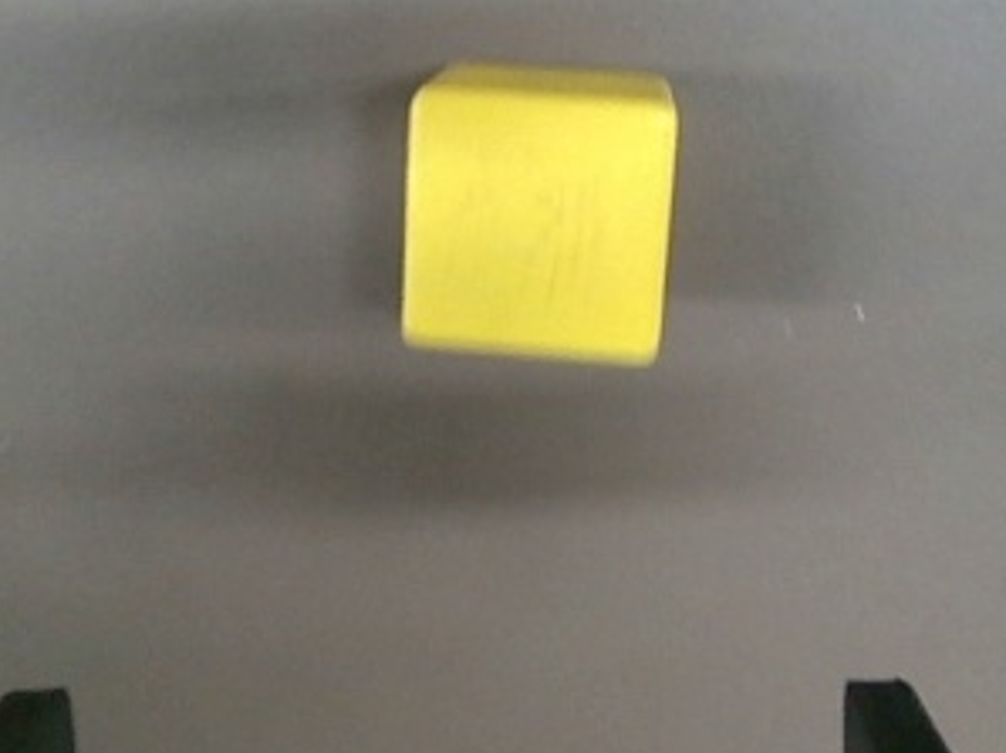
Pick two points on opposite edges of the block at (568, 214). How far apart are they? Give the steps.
Real size ≈ 5.3 cm
Edge pixels: (402, 202), (671, 222)
Size in the image = sqrt((671 - 402)^2 + (222 - 202)^2) = 270 px
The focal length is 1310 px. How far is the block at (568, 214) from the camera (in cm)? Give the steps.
Distance from the camera = focal length * real size / size in the image = 1310 * 5.3 / 270 = 25.7 cm
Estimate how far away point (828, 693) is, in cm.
32.4
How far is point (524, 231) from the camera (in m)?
0.259
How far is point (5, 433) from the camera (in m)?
0.319
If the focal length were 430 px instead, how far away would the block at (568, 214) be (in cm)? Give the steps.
Distance from the camera = focal length * real size / size in the image = 430 * 5.3 / 270 = 8.4 cm
